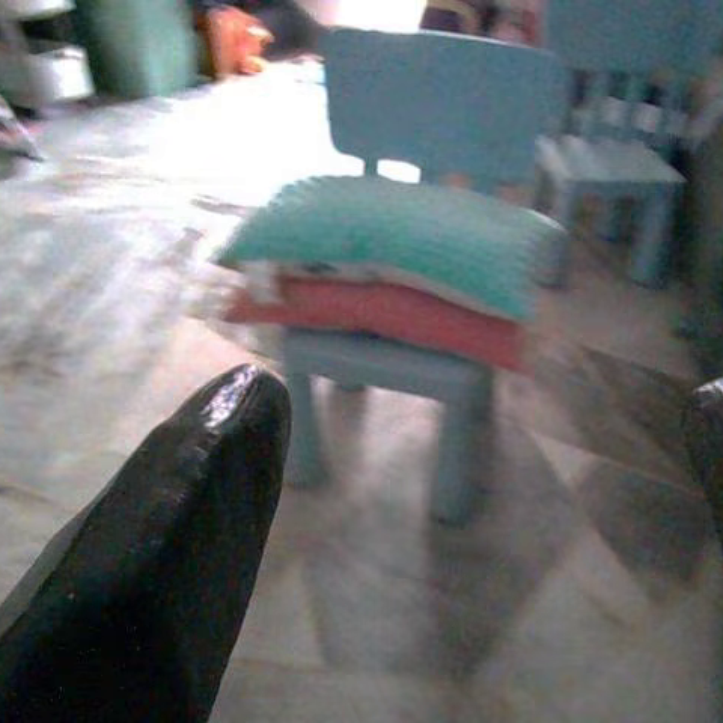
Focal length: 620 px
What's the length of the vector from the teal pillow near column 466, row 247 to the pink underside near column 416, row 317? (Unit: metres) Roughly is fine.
Looks like 0.12 m.
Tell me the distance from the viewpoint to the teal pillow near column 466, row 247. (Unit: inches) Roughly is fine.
I'd estimate 32 in.
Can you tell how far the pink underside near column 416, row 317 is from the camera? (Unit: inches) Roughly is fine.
It's roughly 33 in from the lens.
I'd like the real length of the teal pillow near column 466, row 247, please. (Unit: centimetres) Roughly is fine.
Roughly 39 cm at its longest.
